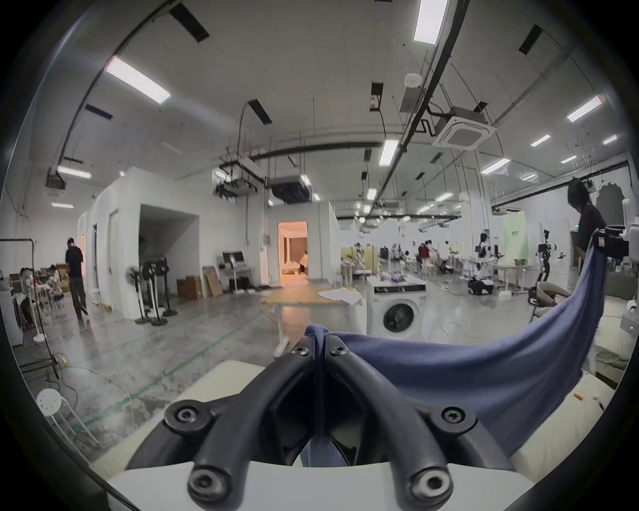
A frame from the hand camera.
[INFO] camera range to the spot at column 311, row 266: 696 centimeters
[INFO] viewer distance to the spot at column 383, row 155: 385 centimeters
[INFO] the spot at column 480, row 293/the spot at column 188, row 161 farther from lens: the spot at column 188, row 161
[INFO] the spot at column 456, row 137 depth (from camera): 247 centimeters
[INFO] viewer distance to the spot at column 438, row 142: 281 centimeters
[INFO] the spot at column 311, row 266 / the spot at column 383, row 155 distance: 453 centimeters
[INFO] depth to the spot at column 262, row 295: 528 centimeters
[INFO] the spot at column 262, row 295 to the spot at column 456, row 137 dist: 611 centimeters
